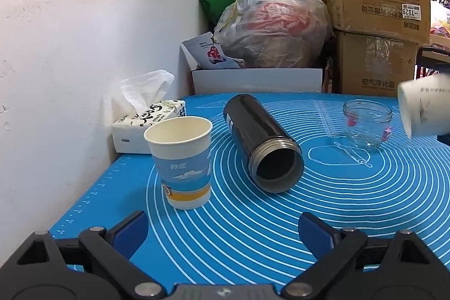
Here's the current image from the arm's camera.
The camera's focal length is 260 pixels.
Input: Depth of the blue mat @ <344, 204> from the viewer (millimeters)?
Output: around 260 millimeters
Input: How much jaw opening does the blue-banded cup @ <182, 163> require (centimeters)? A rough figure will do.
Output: around 6 centimeters
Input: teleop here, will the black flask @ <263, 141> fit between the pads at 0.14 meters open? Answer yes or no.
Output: yes
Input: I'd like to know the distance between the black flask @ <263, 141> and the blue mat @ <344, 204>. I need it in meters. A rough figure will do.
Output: around 0.12 meters
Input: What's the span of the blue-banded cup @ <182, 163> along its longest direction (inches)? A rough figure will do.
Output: around 4 inches
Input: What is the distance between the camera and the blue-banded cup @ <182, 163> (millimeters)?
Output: around 245 millimeters
